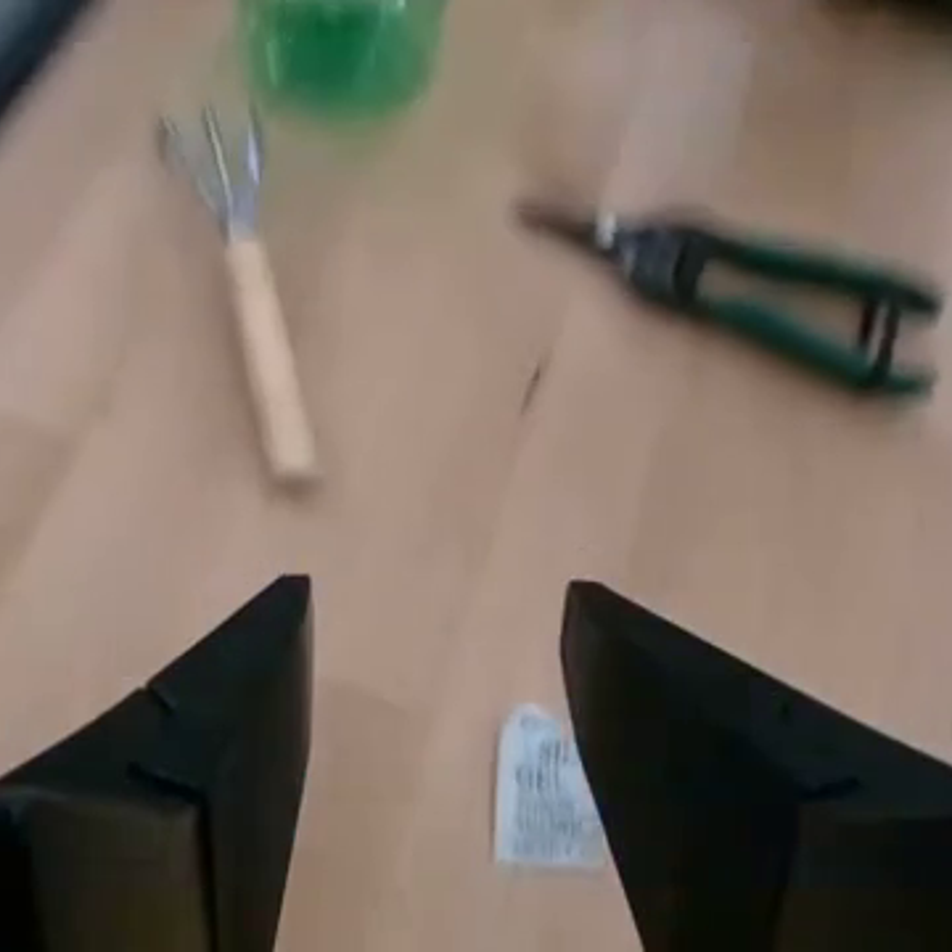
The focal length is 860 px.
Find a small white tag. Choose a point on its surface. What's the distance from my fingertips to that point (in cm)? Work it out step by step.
Where the fingertips would meet: pixel (449, 618), depth ≈ 10.9 cm
Small white tag: pixel (543, 789), depth ≈ 25.7 cm
Ahead = object depth - fingertip depth = 25.7 - 10.9 = 14.8 cm
Right of the fingertips ≈ 4.3 cm
Down from the fingertips ≈ 7.7 cm
Total distance = √(ahead² + right² + down²) = √(14.8² + 4.3² + 7.7²) = 17.2 cm
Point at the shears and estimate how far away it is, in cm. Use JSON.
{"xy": [760, 271], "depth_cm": 33.5}
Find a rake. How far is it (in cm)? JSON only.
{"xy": [252, 334], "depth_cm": 30.3}
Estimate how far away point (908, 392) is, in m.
0.311
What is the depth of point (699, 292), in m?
0.327
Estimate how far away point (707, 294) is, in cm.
33.0
